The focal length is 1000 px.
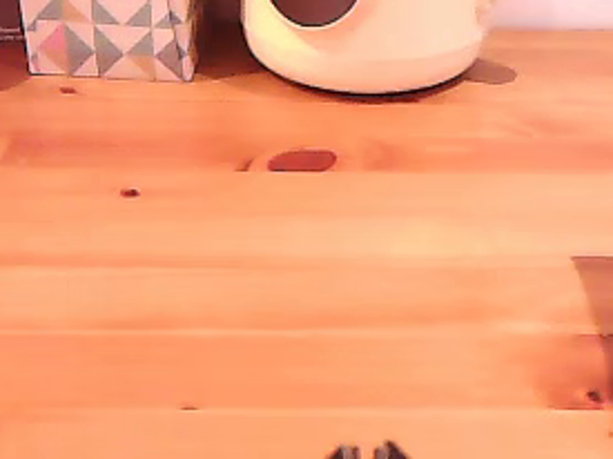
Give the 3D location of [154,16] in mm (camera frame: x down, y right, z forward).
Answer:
(-119, -85, 568)

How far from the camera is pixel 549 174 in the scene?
0.487 meters

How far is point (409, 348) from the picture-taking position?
1.214 feet

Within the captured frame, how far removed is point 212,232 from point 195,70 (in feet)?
0.626

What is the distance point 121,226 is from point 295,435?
0.510 feet

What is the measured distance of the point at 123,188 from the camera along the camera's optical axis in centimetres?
47.5

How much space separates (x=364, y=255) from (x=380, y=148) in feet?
0.341

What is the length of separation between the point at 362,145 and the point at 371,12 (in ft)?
0.241

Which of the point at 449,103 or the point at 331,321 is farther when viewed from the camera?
the point at 449,103

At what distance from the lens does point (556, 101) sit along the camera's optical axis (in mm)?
566

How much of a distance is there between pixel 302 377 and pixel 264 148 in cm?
18.5

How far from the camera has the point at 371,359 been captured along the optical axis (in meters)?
0.365

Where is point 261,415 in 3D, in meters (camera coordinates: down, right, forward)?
(0.063, -0.015, 0.338)

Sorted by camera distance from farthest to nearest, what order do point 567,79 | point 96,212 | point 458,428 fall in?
point 567,79
point 96,212
point 458,428

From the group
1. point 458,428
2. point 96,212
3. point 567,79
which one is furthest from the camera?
point 567,79

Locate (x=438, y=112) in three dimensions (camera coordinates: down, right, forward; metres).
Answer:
(-0.065, 0.073, 0.554)

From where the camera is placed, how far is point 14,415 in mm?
337

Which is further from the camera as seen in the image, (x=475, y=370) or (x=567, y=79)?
(x=567, y=79)

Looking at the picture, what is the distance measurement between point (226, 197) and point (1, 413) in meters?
0.165

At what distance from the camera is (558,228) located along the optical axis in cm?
44.4

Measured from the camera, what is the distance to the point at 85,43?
0.580 metres

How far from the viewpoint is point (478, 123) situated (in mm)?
542
